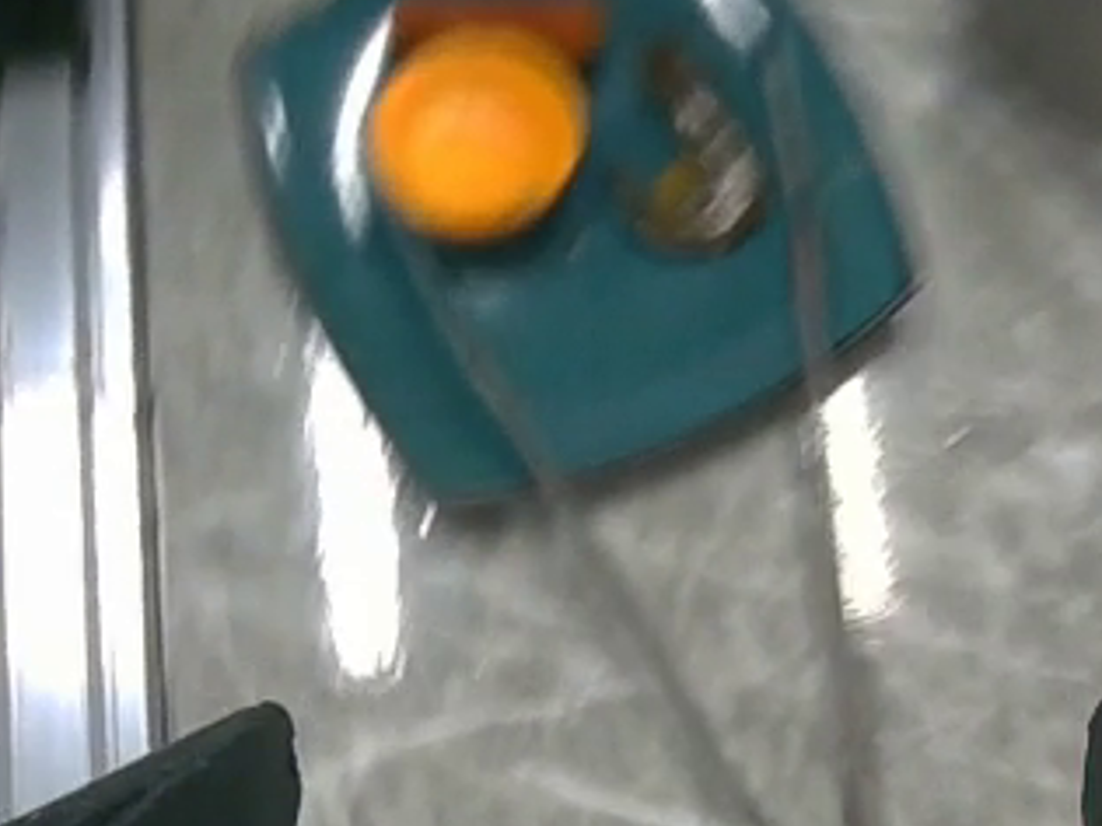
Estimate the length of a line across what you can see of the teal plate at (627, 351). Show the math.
Physical size: about 18.3 cm
Opposite edges: (319, 321), (821, 51)
Size in pixels = sqrt((821 - 319)^2 + (321 - 51)^2) = 570 px
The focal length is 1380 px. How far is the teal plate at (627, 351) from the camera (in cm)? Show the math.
Depth = focal length * physical size / size in pixels = 1380 * 18.3 / 570 = 44.3 cm
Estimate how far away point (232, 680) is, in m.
0.428
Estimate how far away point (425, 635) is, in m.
0.432
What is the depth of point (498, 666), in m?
0.431
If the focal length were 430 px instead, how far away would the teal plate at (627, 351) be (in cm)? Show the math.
Depth = focal length * physical size / size in pixels = 430 * 18.3 / 570 = 13.8 cm
